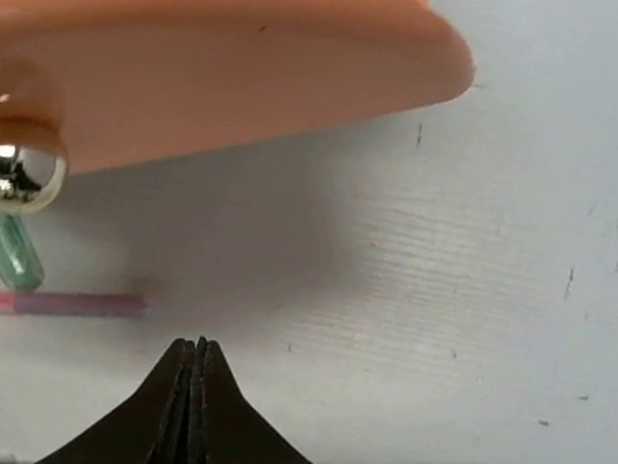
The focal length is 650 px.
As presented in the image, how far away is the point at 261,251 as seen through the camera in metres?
0.344

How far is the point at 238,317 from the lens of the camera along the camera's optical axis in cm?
33.7

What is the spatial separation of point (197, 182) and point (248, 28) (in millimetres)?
238

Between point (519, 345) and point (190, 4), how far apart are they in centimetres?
26.3

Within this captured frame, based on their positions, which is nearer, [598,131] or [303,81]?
[303,81]

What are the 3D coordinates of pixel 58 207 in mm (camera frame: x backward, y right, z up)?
(-357, -143, 15)

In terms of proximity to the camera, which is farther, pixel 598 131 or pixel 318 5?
pixel 598 131

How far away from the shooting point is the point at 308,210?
0.346 m

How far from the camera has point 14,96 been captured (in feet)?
0.415

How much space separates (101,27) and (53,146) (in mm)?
42

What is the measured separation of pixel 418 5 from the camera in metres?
0.139

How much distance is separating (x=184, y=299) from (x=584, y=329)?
0.199 metres

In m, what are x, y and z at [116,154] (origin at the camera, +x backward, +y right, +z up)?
(-0.168, -0.051, 0.021)

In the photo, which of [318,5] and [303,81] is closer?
[318,5]

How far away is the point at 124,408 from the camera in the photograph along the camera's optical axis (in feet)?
0.315

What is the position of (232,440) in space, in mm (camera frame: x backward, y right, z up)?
(-86, -11, -29)

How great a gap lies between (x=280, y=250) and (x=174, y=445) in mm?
258

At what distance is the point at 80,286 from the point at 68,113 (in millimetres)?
228

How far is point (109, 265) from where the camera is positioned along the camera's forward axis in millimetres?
348

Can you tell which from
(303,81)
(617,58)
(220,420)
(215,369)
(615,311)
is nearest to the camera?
(220,420)

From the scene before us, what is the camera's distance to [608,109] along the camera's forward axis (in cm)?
34.6

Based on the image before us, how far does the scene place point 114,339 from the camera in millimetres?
340

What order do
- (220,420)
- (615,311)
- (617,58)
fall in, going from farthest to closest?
(617,58) → (615,311) → (220,420)
